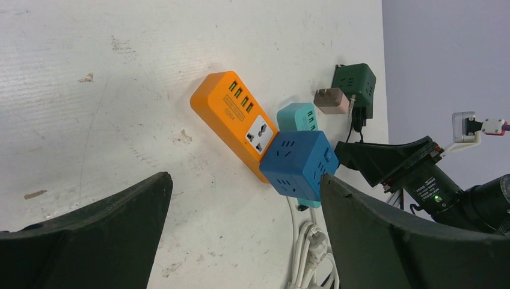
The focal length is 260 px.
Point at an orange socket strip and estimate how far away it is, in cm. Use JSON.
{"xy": [225, 105], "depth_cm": 26.1}
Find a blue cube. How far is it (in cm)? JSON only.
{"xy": [300, 159], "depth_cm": 27.0}
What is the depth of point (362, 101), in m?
0.445
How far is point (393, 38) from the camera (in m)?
0.677
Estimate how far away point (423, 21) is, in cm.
62.1
